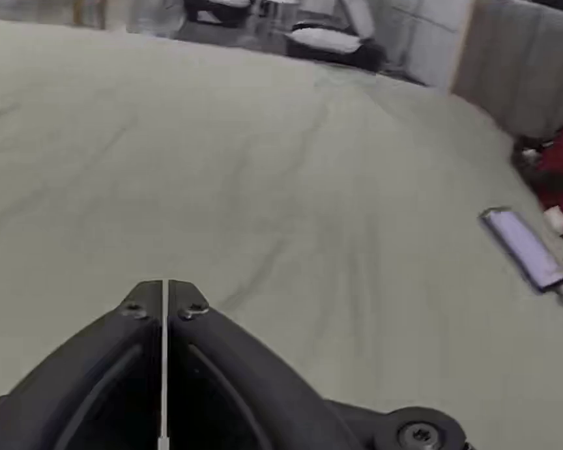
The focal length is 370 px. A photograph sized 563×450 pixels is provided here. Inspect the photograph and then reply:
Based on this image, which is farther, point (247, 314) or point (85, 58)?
point (85, 58)

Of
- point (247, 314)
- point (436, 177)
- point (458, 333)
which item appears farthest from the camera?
point (436, 177)

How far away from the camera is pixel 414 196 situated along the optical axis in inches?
20.90

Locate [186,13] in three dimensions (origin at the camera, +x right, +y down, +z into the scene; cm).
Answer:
(-89.5, -216.0, 325.8)

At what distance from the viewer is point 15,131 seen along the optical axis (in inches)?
15.43

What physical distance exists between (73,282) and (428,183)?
514 millimetres

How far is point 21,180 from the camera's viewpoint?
0.33m

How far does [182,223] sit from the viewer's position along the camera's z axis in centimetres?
36.5

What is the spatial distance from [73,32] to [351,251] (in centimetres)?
97.6

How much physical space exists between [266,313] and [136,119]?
36.2 centimetres

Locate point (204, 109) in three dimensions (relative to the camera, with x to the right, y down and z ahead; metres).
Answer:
(-0.128, -0.194, 0.594)

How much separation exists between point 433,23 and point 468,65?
2.19 metres

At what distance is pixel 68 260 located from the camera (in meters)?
0.28

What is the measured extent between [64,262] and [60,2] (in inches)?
202.95

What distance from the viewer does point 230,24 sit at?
3.40 m

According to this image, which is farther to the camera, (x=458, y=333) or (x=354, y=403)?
(x=458, y=333)

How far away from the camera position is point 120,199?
36.3cm

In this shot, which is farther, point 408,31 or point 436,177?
point 408,31

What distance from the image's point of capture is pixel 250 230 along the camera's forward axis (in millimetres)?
386

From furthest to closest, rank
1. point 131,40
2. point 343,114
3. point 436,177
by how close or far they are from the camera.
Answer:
point 131,40 > point 343,114 > point 436,177

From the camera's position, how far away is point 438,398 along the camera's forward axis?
28.6 cm

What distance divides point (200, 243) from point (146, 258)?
57mm

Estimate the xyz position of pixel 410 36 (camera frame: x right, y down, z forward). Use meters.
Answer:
(1.311, -1.631, 3.080)
